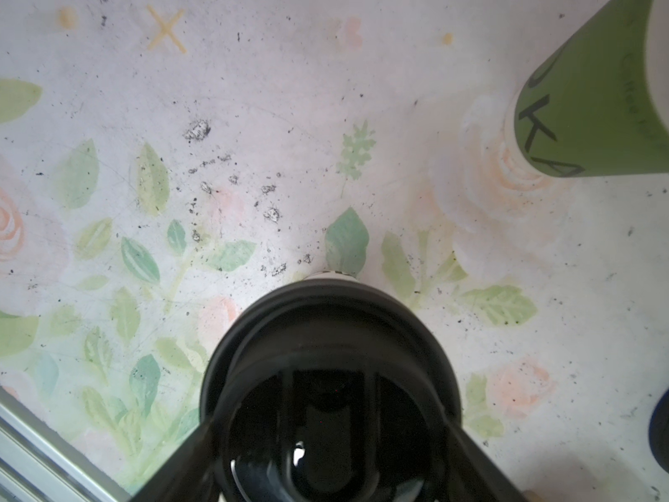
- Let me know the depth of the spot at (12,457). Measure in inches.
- Roughly 8.5 in
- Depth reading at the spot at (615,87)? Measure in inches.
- Roughly 4.3 in
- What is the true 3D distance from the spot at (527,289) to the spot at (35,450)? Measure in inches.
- Roughly 15.8 in
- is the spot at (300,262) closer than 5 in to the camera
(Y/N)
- N
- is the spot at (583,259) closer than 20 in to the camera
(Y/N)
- Y
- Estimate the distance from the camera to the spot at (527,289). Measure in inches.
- Roughly 7.9 in
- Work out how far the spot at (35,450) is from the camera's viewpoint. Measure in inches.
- Roughly 8.4 in
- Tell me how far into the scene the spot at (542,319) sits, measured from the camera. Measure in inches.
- Roughly 8.0 in
